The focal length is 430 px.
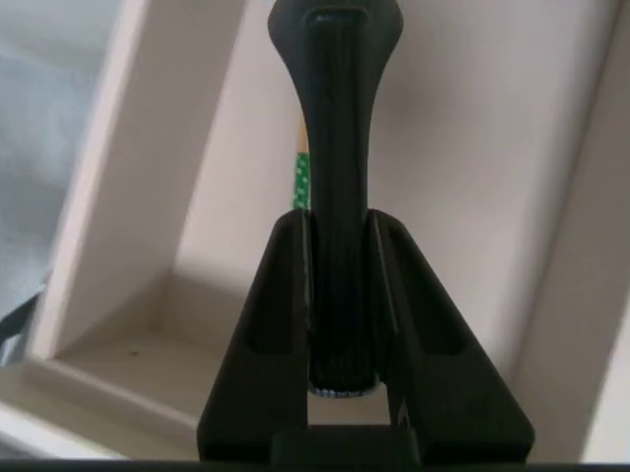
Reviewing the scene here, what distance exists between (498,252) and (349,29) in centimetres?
27.8

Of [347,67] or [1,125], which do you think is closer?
[347,67]

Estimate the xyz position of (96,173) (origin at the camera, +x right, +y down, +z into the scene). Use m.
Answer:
(-0.146, -0.042, 0.283)

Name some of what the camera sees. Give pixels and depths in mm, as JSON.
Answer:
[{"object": "black utensil", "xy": [335, 78], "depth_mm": 126}]

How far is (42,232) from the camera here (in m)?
0.897

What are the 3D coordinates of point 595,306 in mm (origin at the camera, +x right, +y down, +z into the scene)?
(166, 42, 255)

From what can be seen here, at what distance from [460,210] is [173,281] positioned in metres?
0.273

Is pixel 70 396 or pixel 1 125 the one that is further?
pixel 1 125

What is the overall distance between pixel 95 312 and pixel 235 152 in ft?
0.607

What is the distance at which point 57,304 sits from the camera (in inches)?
11.65

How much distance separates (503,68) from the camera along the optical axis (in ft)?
1.184

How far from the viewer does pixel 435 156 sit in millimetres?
369

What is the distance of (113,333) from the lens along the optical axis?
353mm

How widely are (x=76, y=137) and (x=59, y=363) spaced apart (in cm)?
70.4

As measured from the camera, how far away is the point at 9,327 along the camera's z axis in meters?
0.662

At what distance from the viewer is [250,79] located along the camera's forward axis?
403 millimetres

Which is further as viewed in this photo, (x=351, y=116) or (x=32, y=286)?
(x=32, y=286)

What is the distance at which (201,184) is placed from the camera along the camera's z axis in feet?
1.356
